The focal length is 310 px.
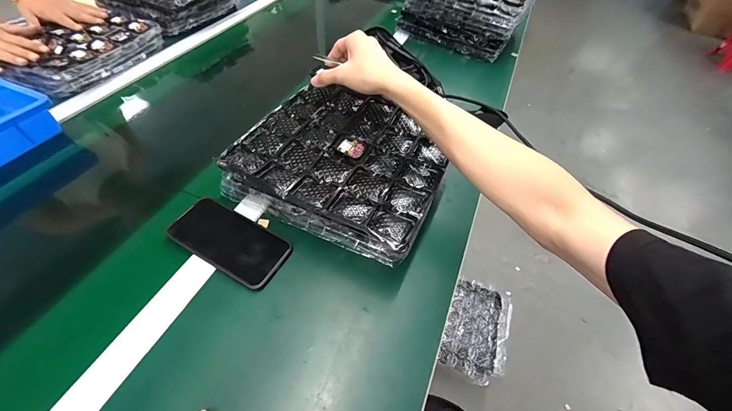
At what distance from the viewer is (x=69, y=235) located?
0.98 m

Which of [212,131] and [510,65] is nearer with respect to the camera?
[510,65]

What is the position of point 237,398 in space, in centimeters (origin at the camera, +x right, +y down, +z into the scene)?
(-13.3, 20.1, 32.1)

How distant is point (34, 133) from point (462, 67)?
2.880 ft

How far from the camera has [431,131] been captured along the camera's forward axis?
0.41m

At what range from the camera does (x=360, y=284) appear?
0.41m

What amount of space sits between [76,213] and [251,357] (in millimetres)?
1035

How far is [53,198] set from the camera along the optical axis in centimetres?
93.5

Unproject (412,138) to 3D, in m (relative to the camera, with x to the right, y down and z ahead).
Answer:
(0.073, -0.106, 0.488)

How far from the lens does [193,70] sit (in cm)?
84.7

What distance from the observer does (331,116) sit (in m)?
0.51

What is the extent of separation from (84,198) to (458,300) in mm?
1264

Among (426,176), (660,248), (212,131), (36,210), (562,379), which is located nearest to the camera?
(660,248)

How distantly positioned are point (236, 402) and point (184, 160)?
3.958ft

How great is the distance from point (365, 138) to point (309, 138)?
3.45 inches

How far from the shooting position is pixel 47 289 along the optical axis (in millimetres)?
951

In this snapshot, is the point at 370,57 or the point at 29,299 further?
the point at 29,299

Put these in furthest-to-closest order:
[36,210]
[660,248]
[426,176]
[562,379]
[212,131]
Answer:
[212,131]
[562,379]
[36,210]
[426,176]
[660,248]

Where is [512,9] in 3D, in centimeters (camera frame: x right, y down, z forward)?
(34.1, -45.8, 72.1)

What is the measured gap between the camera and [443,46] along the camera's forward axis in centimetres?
83.4

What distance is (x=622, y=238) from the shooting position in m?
0.28

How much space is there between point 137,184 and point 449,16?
3.876 ft

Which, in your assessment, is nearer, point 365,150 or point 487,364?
point 365,150
